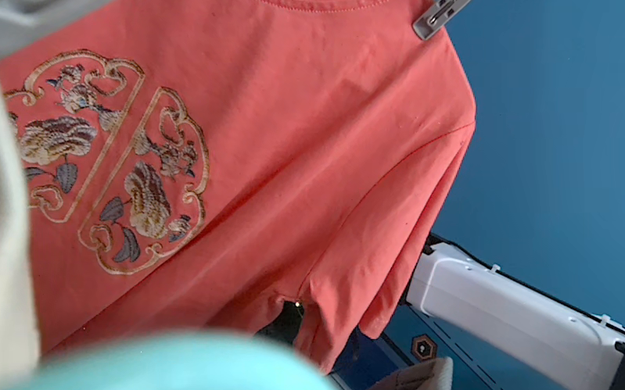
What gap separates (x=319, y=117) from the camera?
1.141ft

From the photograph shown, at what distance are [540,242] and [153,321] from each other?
1.732 feet

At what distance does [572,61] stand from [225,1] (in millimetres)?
527

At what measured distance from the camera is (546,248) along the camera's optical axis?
703 millimetres

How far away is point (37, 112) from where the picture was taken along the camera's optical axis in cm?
34.1

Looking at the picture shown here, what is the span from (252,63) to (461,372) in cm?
62.0

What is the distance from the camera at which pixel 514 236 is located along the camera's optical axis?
727 millimetres

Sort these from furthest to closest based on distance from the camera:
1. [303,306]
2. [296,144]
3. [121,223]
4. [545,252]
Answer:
1. [545,252]
2. [303,306]
3. [121,223]
4. [296,144]

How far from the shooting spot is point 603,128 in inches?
25.79

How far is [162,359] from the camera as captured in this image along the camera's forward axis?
64mm

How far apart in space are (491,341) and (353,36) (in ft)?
0.914

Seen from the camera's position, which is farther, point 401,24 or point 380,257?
point 380,257

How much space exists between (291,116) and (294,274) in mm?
114

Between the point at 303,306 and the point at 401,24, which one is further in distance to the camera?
the point at 303,306

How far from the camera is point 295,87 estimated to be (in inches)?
13.35

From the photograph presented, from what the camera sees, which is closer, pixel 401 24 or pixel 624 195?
pixel 401 24

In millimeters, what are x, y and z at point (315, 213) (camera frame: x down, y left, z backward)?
(14, -3, -380)

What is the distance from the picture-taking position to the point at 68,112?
1.145 feet

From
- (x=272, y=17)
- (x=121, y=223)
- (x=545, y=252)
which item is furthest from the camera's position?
(x=545, y=252)

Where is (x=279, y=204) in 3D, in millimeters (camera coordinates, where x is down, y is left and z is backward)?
(7, 22, -370)

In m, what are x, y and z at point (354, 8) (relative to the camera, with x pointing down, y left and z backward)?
(-0.105, -0.026, -0.322)

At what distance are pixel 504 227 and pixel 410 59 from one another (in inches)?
18.51

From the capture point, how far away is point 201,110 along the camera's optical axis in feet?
1.143
